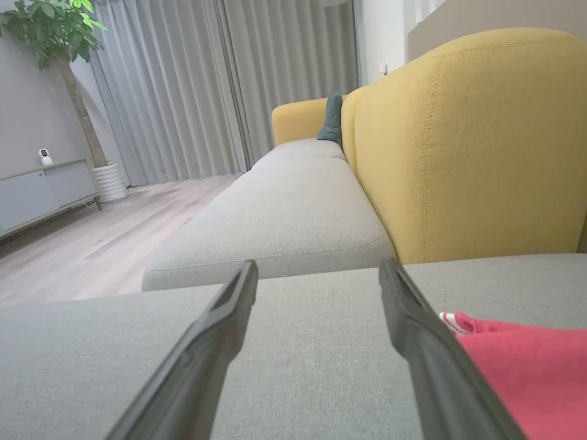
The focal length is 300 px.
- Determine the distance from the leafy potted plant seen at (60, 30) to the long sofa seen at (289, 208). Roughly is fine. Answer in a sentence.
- It comes to 3359 millimeters.
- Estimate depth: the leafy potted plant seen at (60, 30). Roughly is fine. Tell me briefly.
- Estimated at 2849 millimeters.
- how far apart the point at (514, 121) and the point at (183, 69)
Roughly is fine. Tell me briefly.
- Somewhere around 3849 millimeters.
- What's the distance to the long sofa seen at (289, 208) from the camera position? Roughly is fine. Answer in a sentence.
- Its depth is about 783 millimeters.
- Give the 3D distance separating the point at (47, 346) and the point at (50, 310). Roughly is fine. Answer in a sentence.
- They're about 145 millimeters apart.
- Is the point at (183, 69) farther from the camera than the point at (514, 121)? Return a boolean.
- True
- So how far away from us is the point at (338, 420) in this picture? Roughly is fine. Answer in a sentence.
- I'd estimate 206 millimeters.
